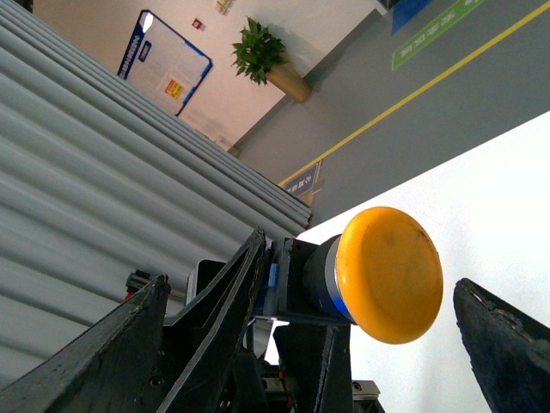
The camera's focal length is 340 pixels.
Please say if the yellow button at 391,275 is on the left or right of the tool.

Right

